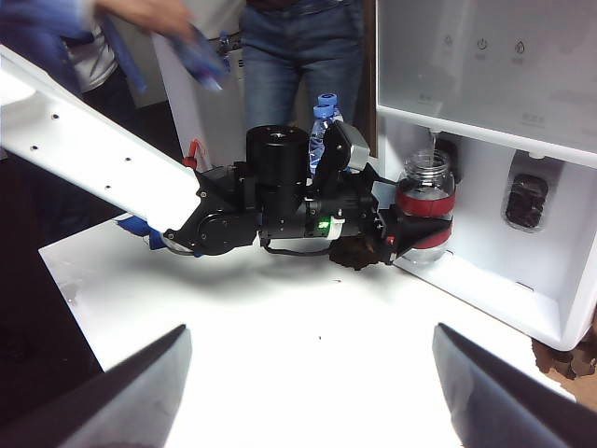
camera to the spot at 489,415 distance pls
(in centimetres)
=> 8.0 centimetres
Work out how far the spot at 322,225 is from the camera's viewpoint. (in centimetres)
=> 44.4 centimetres
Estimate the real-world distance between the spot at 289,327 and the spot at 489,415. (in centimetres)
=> 43.7 centimetres
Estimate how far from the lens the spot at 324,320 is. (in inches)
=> 20.0 inches
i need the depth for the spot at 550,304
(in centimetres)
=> 46.7 centimetres
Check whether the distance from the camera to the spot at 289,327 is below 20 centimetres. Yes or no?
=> No
